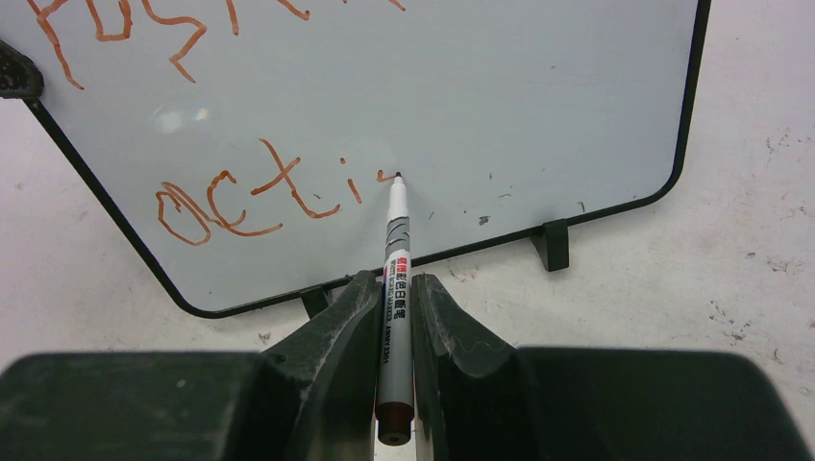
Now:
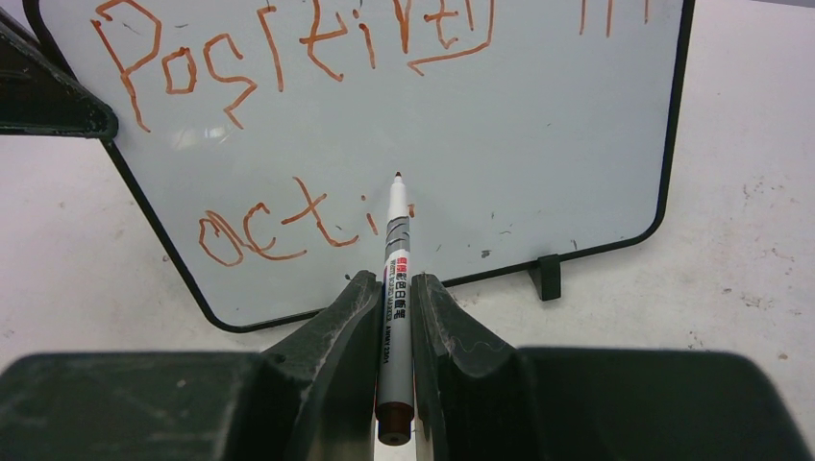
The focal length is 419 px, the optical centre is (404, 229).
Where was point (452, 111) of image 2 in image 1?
[441, 54]
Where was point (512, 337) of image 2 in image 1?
[516, 315]
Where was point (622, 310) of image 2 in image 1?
[635, 280]
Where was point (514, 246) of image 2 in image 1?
[516, 212]
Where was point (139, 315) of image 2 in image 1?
[107, 302]
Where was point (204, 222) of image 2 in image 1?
[161, 195]
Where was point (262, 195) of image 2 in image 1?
[226, 162]
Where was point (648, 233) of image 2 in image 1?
[663, 191]
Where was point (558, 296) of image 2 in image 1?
[566, 266]
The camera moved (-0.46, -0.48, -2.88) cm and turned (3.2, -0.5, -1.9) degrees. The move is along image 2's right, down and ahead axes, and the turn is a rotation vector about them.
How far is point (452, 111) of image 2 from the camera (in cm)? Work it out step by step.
Match in image 1: (441, 54)
Lens distortion: small
Without the rotation = (441, 54) rotated by (-3.2, 0.5, 1.9) degrees = (449, 82)
Disparity in y = 82 − 111 = -29 px
Pixels from centre = 82 − 229 = -147 px
Depth = (focal length × move down − pixels from centre × move ahead) ÷ disparity = (419 × (-0.48) − (-147) × (-2.88)) ÷ (-29) = (-201.12 − 423.36) ÷ (-29) = -624.48 ÷ (-29) = 21.5 cm
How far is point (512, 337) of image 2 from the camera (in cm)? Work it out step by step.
Match in image 1: (516, 315)
Lens distortion: small
Without the rotation = (516, 315) rotated by (-3.2, 0.5, 1.9) degrees = (518, 344)
Disparity in y = 344 − 337 = 7 px, too small to triangulate
Estimated depth ≈ 27.3 cm
